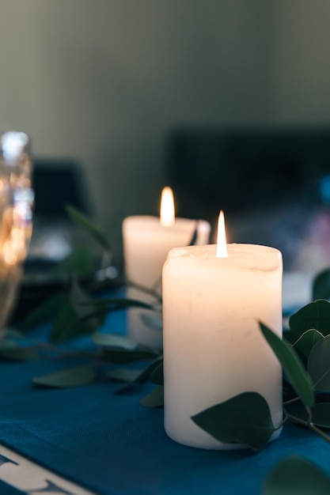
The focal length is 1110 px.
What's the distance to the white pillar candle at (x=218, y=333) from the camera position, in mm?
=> About 629 mm.
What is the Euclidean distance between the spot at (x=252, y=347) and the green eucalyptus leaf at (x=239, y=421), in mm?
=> About 46 mm.
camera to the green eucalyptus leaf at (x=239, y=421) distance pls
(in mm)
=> About 609 mm.
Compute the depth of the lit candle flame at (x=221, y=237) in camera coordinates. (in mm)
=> About 655 mm.
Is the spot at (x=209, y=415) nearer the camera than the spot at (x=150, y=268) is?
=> Yes.
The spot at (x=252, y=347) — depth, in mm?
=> About 633 mm.
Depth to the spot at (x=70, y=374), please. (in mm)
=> About 778 mm.
